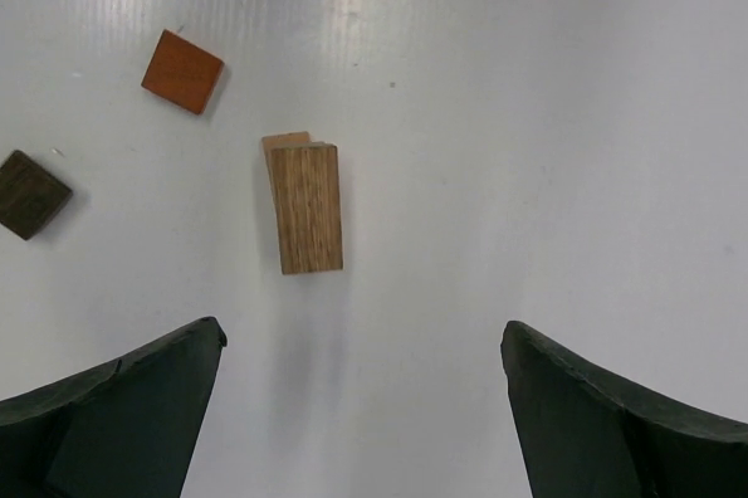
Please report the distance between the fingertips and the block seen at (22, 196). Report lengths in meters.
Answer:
Around 0.198 m.
